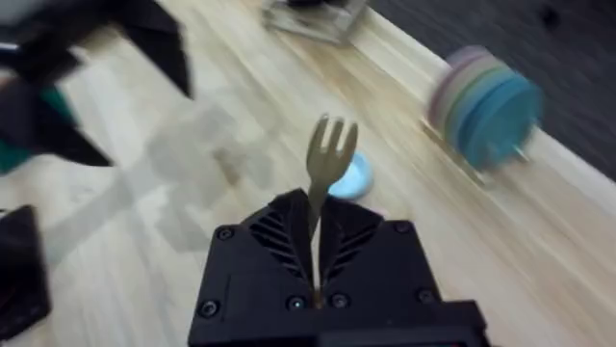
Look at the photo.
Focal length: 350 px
Depth comparison between point (136,204) and point (597,311): which is farther? -> point (136,204)
Would you say point (246,93) sits under 80 cm away from the camera? -> yes
Can you tell how far point (289,83) is from the camera (cm)? Number only. -> 61
Distance of point (136,204) relative to point (597,311) (cm)? Number only. -> 60
Checking: how far is point (464,222) from my camera right now (cm)? Number only. -> 44
Is point (405,217) nearer the camera than point (21,231) is? -> yes
Measure point (464,222) to point (405,217), straight line. Answer in cm. Number only. -> 7
What is the distance between point (21,231) and point (289,83), measured point to point (cm)? Number only. -> 47
